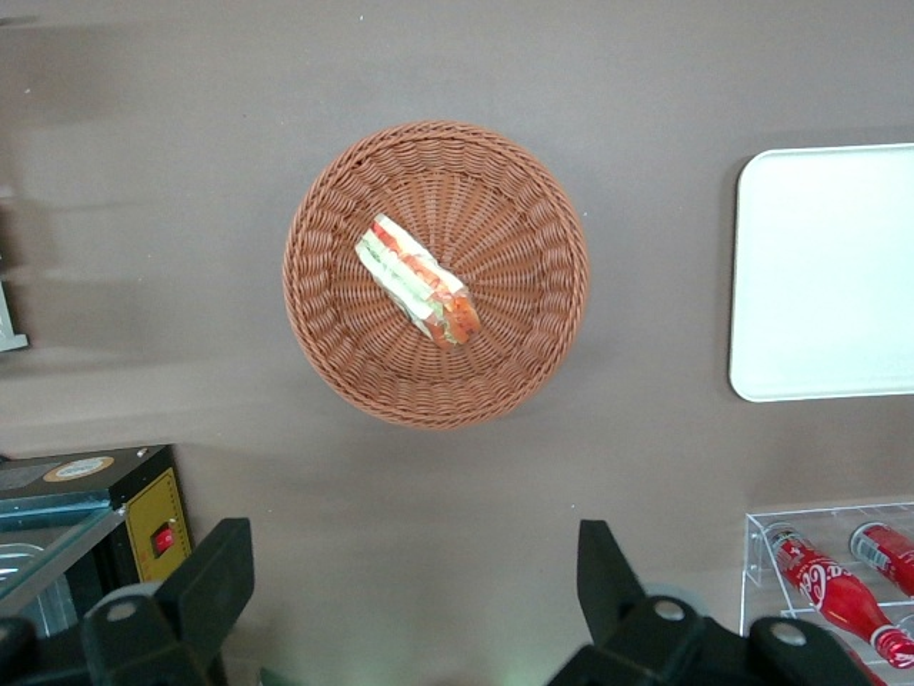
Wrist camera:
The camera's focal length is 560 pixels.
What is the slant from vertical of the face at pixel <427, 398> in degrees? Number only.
37
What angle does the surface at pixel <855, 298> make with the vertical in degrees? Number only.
90
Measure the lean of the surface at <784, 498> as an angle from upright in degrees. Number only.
90
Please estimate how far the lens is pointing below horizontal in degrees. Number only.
80
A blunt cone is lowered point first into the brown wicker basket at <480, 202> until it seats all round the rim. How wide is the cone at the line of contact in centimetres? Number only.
27.7
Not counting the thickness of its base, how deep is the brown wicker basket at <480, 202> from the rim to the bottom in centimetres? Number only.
4.7
